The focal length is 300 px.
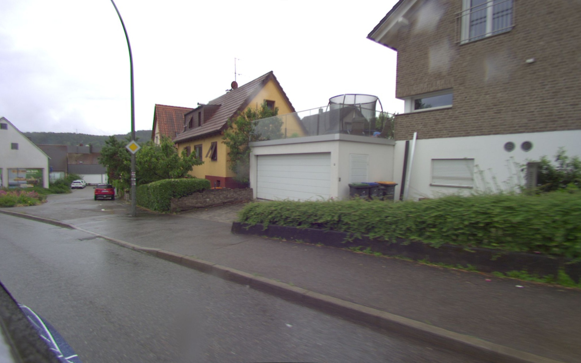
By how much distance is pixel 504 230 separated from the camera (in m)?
4.36

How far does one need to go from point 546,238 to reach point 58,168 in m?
76.0

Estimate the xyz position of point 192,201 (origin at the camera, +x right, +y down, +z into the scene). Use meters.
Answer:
(-4.05, 0.89, 13.06)

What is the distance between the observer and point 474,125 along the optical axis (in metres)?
10.0

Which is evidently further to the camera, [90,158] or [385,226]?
[90,158]

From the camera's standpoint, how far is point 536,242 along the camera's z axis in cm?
410

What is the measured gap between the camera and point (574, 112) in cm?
816

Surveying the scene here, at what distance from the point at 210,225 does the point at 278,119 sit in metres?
7.86

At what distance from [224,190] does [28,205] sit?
16.7 meters

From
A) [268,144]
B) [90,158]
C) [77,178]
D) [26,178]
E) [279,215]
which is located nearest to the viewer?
[279,215]

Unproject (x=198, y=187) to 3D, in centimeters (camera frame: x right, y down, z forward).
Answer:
(-388, 30, 1342)

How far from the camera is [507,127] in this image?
9355mm

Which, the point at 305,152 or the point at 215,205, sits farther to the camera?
the point at 215,205

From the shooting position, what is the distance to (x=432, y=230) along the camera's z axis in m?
4.99

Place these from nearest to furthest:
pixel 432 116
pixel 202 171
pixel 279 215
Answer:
pixel 279 215
pixel 432 116
pixel 202 171

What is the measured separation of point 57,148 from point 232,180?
65.8m

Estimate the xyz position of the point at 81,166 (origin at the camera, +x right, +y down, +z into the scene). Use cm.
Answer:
(-4748, -323, 7006)

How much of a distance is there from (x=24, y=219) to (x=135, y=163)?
18.5 feet

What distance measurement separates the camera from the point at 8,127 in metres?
38.0

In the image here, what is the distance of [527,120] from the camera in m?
8.93

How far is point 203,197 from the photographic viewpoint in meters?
13.4

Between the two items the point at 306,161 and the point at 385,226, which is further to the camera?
the point at 306,161

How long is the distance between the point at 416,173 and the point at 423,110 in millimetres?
2435
